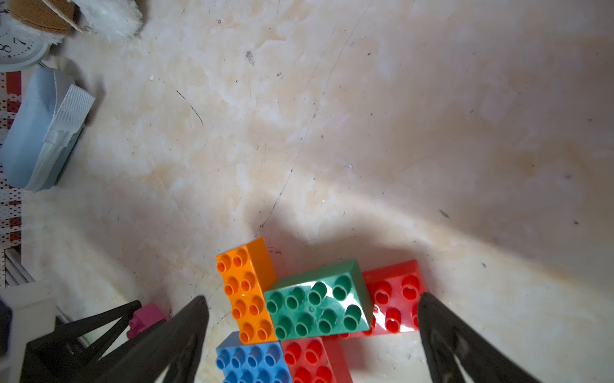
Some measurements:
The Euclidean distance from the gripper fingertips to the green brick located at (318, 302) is 3.3 centimetres.
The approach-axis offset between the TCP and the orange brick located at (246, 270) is 4.7 centimetres.
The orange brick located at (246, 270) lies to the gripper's left.
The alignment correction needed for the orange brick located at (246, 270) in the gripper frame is 4.4 centimetres left and 2.6 centimetres down.
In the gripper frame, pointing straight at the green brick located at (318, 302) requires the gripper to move down.
